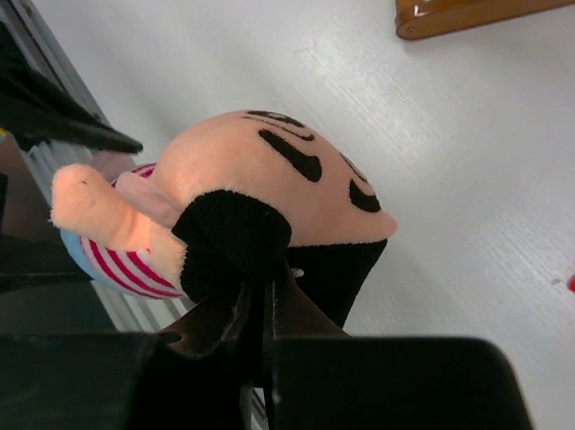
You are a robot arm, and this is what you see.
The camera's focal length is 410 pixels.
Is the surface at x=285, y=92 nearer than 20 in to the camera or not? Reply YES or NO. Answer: YES
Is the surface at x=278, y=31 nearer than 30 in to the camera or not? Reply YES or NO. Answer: YES
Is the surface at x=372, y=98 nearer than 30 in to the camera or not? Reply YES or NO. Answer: YES
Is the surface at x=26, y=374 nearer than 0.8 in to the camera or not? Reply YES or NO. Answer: NO
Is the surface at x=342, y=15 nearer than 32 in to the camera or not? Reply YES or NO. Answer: YES
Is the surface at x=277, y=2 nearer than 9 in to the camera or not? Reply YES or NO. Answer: NO
